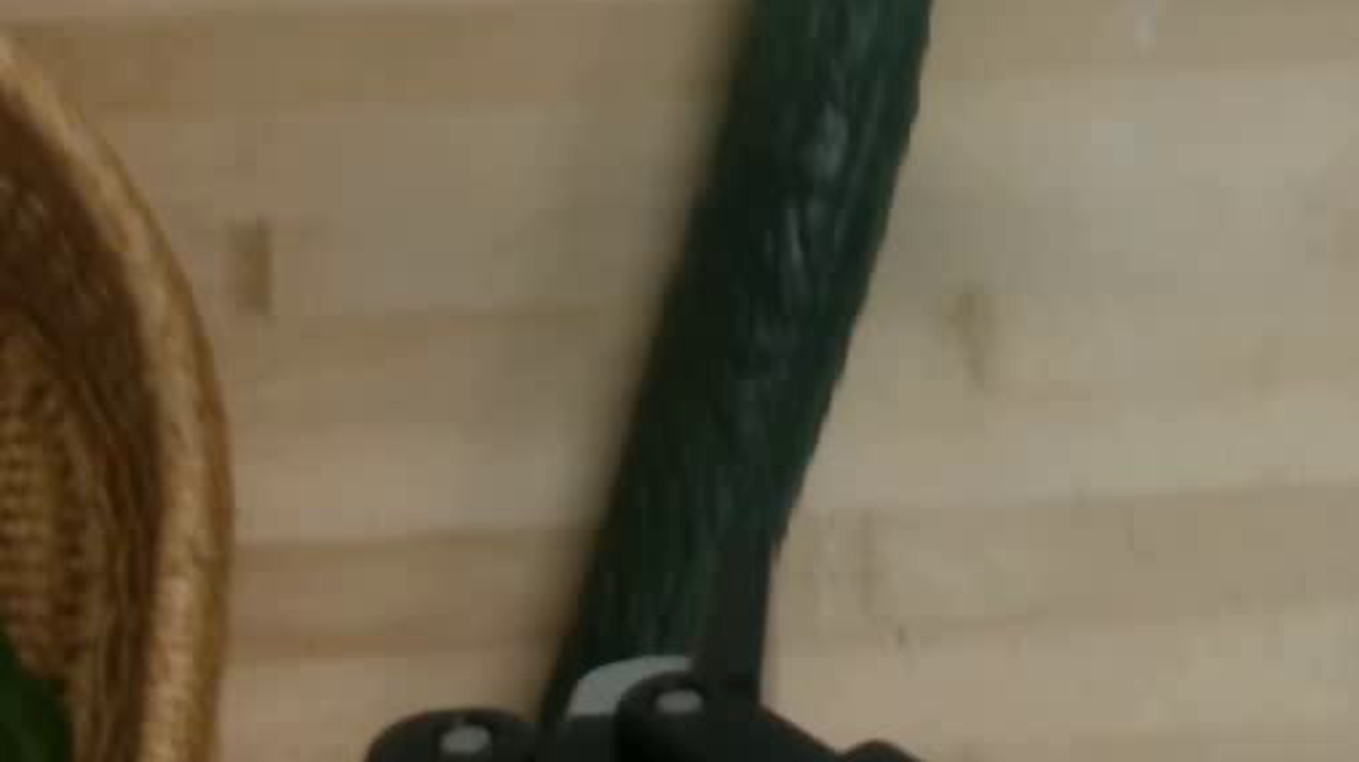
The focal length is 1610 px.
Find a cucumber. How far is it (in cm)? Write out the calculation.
Pixel: (787, 225)
Edge pixels: (682, 251), (860, 302)
Size in pixels = sqrt((860 - 682)^2 + (302 - 251)^2) = 185 px
Real size ≈ 3.7 cm
Depth = focal length * real size / size in pixels = 1610 * 3.7 / 185 = 32.2 cm
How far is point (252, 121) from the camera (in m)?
0.352
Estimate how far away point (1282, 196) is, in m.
0.358
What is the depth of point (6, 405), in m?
0.329
